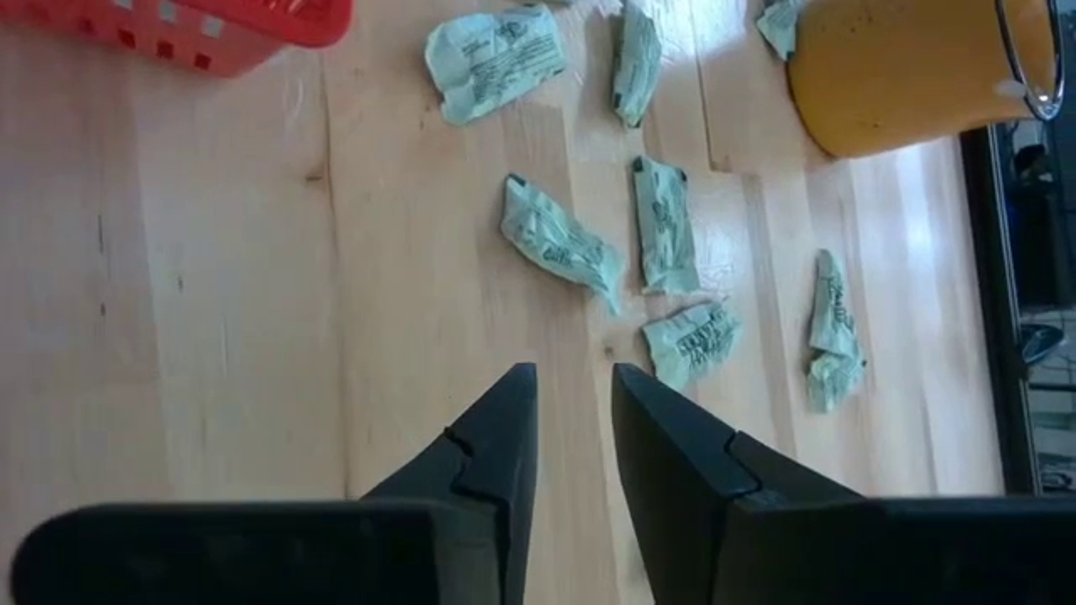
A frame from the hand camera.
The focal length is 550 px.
The loose packets at pixel column 564, row 236 and the mug at pixel column 910, row 68 sit about 8.0 inches from each other.
In the real world, the longest dimension of the loose packets is about 2.2 inches.
Of the loose packets and the mug, the one farther from the camera is the mug.
